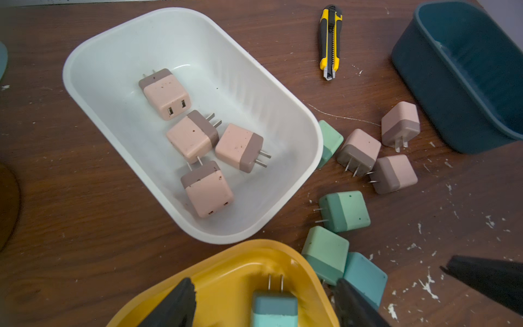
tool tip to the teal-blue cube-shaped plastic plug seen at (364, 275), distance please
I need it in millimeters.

146 millimeters from the fingertips.

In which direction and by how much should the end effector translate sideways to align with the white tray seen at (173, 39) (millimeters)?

Roughly 113 millimeters left.

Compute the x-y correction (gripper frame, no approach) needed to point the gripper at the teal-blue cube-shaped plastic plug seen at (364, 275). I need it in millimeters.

Move the gripper 105 millimeters right and 80 millimeters down.

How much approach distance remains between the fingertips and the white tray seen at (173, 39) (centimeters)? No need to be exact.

About 22 centimeters.

